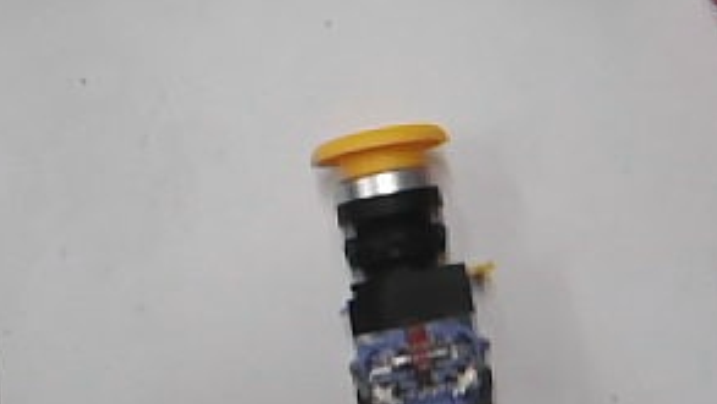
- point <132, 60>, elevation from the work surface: 0 cm
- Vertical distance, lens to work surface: 34 cm
